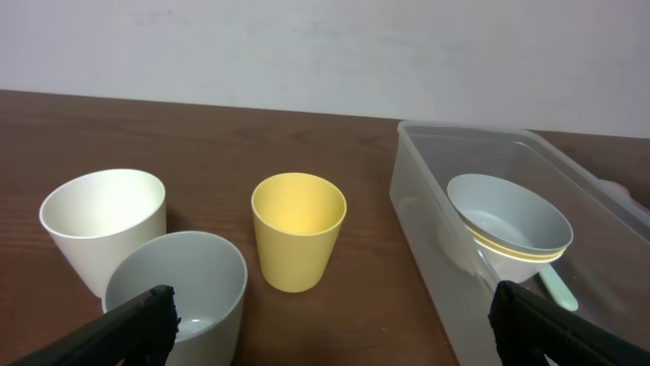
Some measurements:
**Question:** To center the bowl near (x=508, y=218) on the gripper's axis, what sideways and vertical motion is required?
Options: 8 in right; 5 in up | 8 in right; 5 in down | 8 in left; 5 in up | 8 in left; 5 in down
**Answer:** 8 in right; 5 in down

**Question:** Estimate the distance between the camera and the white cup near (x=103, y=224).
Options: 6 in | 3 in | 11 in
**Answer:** 11 in

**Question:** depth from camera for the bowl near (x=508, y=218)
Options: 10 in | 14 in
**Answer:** 14 in

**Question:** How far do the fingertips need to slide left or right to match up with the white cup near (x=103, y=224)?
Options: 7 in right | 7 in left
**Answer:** 7 in left

